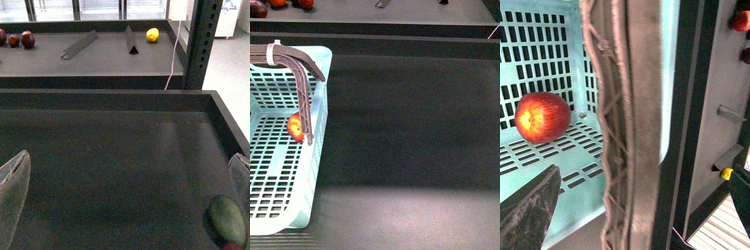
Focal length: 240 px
Is the green oval fruit seen at (x=225, y=220) less than 33 cm from where the fingers end?
[a] No
[b] Yes
=> a
